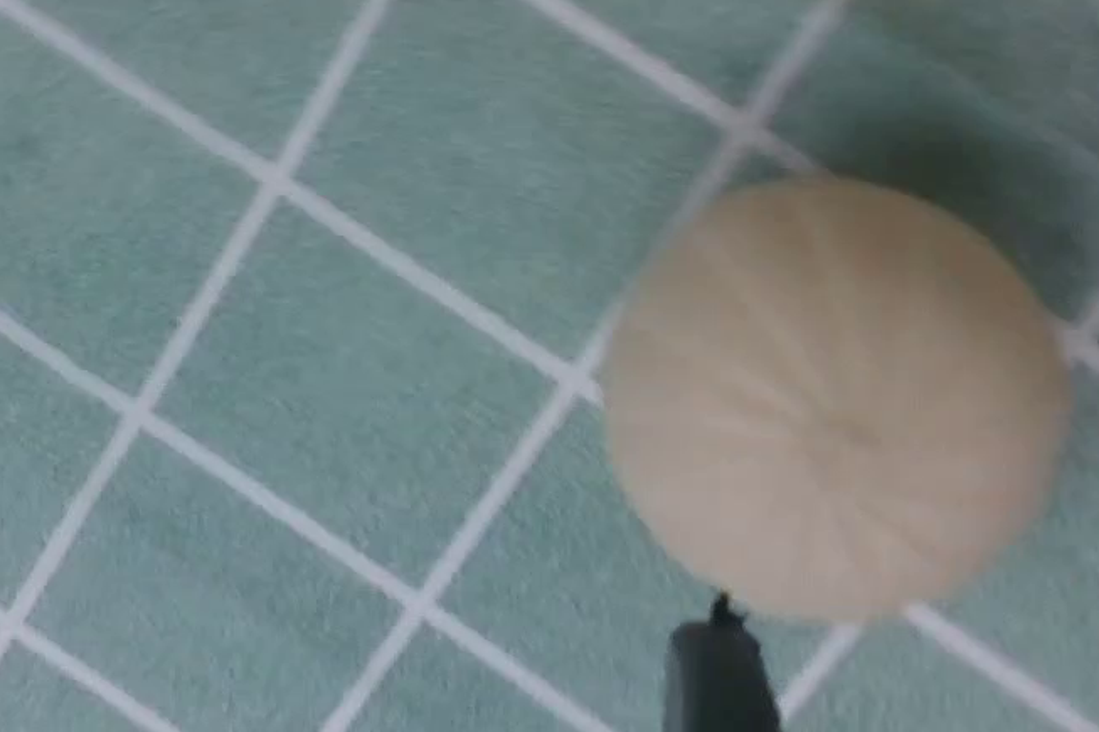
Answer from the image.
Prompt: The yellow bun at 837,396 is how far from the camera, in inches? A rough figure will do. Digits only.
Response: 6

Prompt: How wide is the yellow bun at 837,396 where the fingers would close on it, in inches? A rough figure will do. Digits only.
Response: 2

